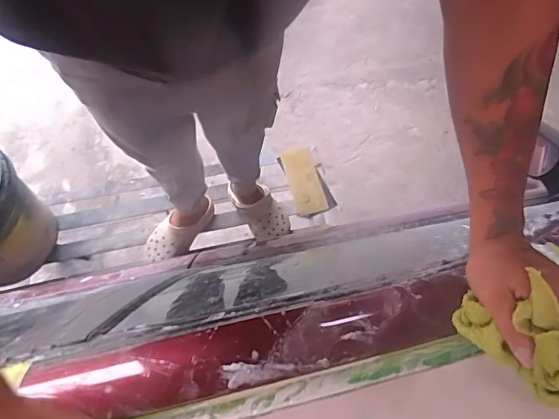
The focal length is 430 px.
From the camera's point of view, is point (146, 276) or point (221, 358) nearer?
point (221, 358)

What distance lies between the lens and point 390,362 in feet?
1.24

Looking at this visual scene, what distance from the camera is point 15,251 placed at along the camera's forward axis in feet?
3.66

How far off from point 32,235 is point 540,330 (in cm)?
119.9

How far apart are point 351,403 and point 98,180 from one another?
7.160 feet

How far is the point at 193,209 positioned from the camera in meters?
1.25

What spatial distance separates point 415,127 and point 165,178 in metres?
1.73

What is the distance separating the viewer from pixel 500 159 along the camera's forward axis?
14.07 inches

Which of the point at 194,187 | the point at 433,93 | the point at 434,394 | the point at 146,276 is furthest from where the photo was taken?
the point at 433,93

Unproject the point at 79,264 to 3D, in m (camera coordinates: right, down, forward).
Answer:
(-0.931, 0.254, 2.105)

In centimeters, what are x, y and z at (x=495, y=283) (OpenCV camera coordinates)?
(18.9, 6.4, 37.2)

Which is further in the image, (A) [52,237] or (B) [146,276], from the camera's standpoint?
(A) [52,237]

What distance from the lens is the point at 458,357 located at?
0.39m

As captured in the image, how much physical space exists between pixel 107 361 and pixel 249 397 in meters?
0.13

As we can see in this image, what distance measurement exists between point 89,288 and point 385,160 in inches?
66.27

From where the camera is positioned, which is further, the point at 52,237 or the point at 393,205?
the point at 393,205

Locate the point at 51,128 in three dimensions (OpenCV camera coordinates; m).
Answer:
(-1.265, -0.454, 2.461)

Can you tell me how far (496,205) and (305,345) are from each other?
0.21 meters

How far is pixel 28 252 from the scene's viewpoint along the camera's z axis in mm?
1180

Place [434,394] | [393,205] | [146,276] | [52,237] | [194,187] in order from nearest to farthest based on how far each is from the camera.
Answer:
1. [434,394]
2. [146,276]
3. [194,187]
4. [52,237]
5. [393,205]

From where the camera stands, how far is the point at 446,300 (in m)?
0.41

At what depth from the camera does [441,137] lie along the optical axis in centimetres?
234.9

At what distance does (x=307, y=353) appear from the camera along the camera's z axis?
37.5cm
